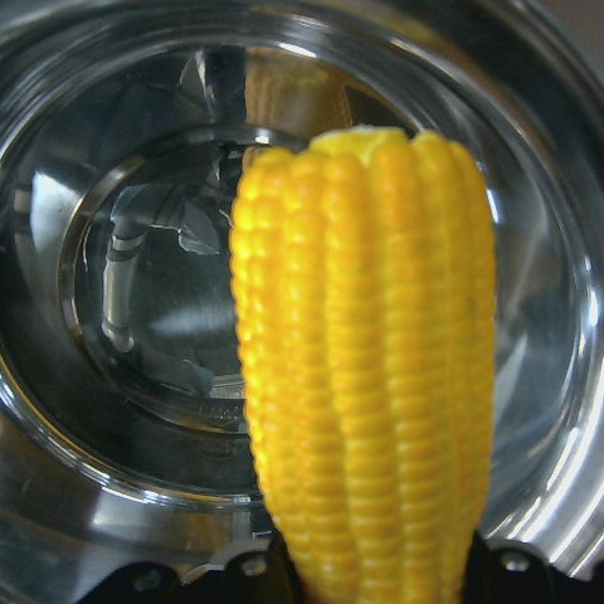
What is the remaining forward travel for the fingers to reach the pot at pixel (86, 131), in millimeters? Along the gripper's pointing direction, the pot at pixel (86, 131) lies ahead of the fingertips by 35 mm.
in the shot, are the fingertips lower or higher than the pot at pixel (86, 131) The fingertips are lower in the shot.
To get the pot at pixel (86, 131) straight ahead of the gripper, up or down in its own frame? In gripper coordinates, pointing straight at the pot at pixel (86, 131) requires the gripper to move up.
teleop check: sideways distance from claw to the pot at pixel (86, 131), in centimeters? I need to move sideways to line up with the pot at pixel (86, 131), and the move is 8.7 cm left.
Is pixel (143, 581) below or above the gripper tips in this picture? Pixel (143, 581) appears below the gripper tips in the picture.
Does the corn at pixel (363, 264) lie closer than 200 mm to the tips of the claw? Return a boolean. true
